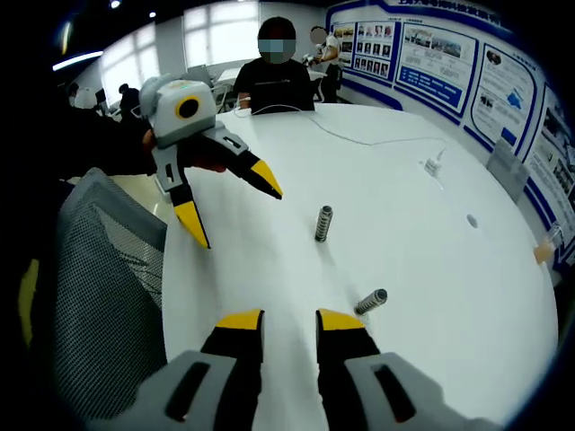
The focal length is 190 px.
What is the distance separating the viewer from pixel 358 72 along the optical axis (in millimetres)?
2487

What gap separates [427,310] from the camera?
0.594ft

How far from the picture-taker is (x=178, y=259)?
22.6cm

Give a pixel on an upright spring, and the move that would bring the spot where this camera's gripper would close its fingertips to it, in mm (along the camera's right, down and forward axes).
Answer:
[323, 223], offset (36, -61, 100)

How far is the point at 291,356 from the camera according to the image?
0.523 feet

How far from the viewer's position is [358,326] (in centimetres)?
7.7

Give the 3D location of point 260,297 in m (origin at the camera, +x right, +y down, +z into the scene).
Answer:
(-0.034, 0.086, 0.201)

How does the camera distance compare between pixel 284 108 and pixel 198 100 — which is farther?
pixel 284 108

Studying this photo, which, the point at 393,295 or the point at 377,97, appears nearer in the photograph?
the point at 393,295

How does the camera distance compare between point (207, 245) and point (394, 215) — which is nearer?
point (207, 245)

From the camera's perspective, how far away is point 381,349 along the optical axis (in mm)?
158

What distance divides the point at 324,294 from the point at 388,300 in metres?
0.082

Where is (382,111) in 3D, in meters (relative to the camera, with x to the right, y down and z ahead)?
(0.416, -0.503, 0.684)

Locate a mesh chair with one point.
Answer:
(99, 296)

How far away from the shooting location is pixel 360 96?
2.715m

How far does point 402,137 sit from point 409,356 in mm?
610

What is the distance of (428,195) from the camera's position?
32.3cm

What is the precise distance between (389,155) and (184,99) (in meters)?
0.450

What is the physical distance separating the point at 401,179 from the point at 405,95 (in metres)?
2.561
